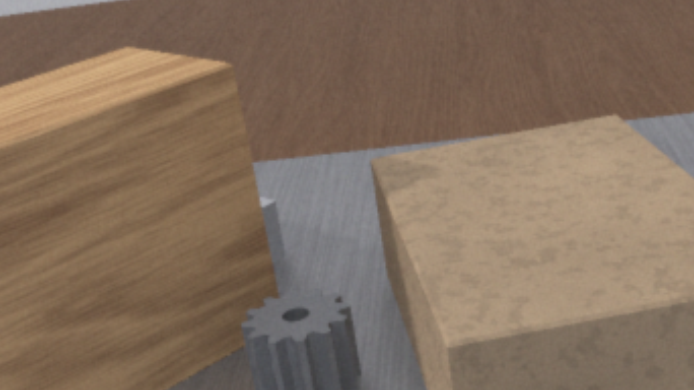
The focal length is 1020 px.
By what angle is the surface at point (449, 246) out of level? around 0 deg
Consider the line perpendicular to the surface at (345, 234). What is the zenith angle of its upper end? around 0 deg
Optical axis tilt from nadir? around 68 deg
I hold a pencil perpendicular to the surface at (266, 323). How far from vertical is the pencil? around 1 deg
